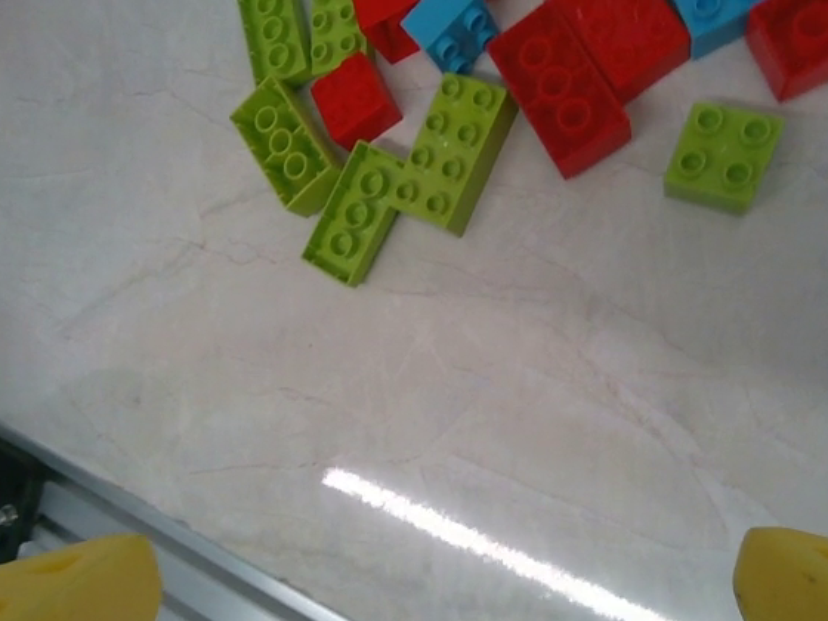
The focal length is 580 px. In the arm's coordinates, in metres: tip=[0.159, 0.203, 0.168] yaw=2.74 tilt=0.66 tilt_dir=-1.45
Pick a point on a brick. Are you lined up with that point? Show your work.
Brick: at (558, 87)
Where the gripper would land, going straight down: (582, 460)
Error right in the picture ≈ 0.000 m
Error up in the picture ≈ 0.151 m
Picture right, in the arm's axes = (cos(yaw), sin(yaw)) = (cos(2.74), sin(2.74)) = (-0.920, 0.391)
Picture up, in the arm's axes = (-sin(yaw), cos(yaw)) = (-0.391, -0.920)
Move = error right · picture right + error up · picture up = 0.000 · (-0.920, 0.391) + 0.151 · (-0.391, -0.920) = (-0.059, -0.139) m
Goal = tip + move = (0.159, 0.203) + (-0.059, -0.139) = (0.100, 0.064) m
Length of the move = √((-0.059)² + (-0.139)²) = 0.151 m
Lined up (within 0.02 m)? 0.151 ≥ 0.02, so no
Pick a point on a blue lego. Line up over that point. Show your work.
Blue lego: at (450, 22)
Where the gripper would land, going straight down: (582, 460)
Error right in the picture ≈ -0.041 m
Error up in the picture ≈ 0.183 m
Picture right, in the arm's axes = (cos(yaw), sin(yaw)) = (cos(2.74), sin(2.74)) = (-0.920, 0.391)
Picture up, in the arm's axes = (-sin(yaw), cos(yaw)) = (-0.391, -0.920)
Move = error right · picture right + error up · picture up = -0.041 · (-0.920, 0.391) + 0.183 · (-0.391, -0.920) = (-0.034, -0.184) m
Goal = tip + move = (0.159, 0.203) + (-0.034, -0.184) = (0.125, 0.019) m
Length of the move = √((-0.034)² + (-0.184)²) = 0.187 m
Lined up to begin with (within 0.02 m)? 0.187 ≥ 0.02, so no
